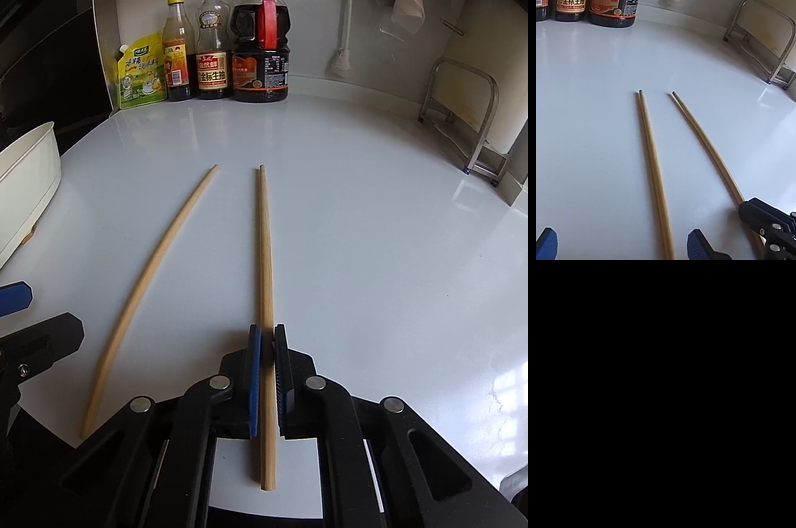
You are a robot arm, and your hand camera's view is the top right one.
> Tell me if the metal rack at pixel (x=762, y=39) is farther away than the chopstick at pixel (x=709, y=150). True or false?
true
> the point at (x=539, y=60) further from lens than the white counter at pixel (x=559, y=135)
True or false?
true
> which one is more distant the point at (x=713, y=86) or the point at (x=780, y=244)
point at (x=713, y=86)
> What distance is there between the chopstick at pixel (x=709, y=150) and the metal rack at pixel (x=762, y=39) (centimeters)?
41
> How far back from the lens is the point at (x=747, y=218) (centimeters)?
17
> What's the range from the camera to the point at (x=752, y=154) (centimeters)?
25
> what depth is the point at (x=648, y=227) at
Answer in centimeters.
15
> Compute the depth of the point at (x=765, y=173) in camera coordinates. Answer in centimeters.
24
